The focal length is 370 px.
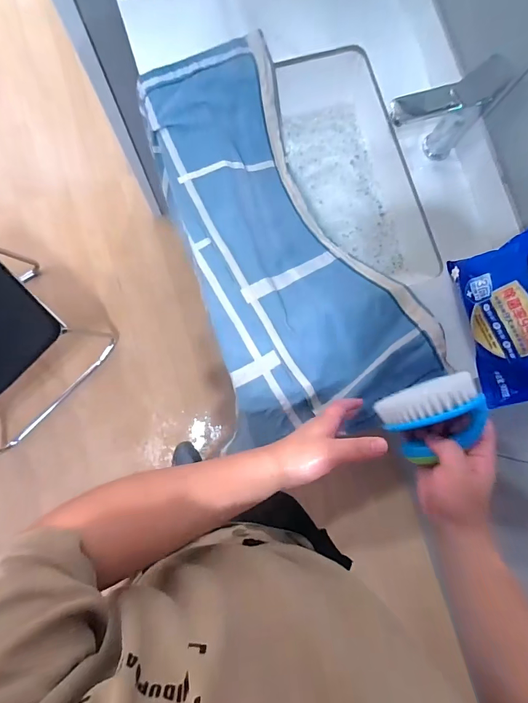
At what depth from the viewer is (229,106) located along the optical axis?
63.5 cm

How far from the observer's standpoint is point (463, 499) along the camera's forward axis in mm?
353

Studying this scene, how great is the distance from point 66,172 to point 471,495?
63.38 inches

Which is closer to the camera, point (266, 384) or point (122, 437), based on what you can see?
point (266, 384)

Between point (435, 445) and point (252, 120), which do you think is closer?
point (435, 445)

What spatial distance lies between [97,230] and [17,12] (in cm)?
79.1

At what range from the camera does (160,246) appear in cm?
136.8

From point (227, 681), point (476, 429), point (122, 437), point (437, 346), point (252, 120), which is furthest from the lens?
point (122, 437)

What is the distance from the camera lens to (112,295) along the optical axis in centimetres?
137.2

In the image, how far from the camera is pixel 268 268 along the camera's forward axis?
613mm

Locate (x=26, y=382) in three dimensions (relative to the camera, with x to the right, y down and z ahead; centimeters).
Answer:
(-84.2, 11.0, 131.2)

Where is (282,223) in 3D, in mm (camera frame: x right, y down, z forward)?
(33, -231, 670)

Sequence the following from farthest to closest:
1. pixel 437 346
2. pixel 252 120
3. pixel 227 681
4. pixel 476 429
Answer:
pixel 252 120 → pixel 437 346 → pixel 476 429 → pixel 227 681

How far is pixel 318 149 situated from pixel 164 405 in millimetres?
1021

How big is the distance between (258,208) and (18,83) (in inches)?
51.77

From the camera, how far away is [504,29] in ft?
1.655

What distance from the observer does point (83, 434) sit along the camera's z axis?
52.91 inches

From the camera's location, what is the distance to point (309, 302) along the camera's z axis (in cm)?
61.8

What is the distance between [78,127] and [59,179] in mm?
209

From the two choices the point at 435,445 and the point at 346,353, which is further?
the point at 346,353

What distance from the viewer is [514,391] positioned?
56.8 centimetres

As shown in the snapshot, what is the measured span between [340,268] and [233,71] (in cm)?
37.1

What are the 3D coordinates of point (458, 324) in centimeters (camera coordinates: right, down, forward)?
(32.5, -4.5, 61.9)
